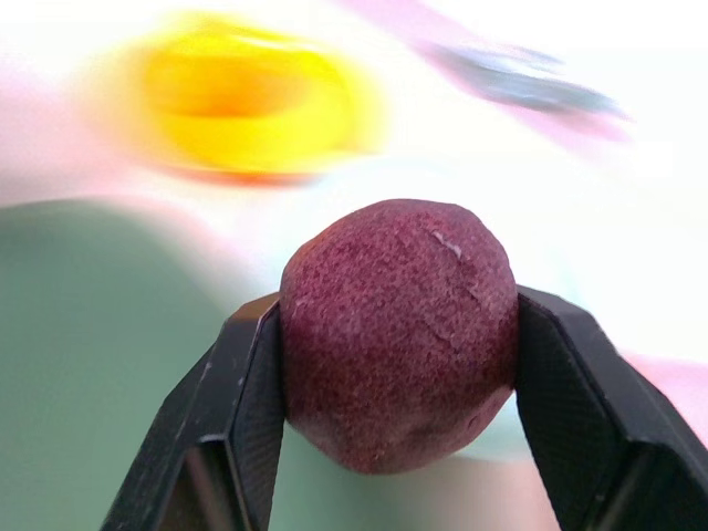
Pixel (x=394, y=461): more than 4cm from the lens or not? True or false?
true
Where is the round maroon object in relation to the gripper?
The round maroon object is between the gripper's two dark jaws.
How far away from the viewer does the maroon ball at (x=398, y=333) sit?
approximately 8cm
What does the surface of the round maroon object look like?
Its surface is speckled with small lighter flecks and has a few fine creases.
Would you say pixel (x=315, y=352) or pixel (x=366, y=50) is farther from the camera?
pixel (x=366, y=50)
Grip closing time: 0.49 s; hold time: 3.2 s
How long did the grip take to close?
0.49 s
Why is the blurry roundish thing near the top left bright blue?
It isn't blue; the blurry roundish thing near the top left is yellow with an orange middle.
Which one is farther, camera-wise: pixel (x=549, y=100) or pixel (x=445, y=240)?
pixel (x=549, y=100)
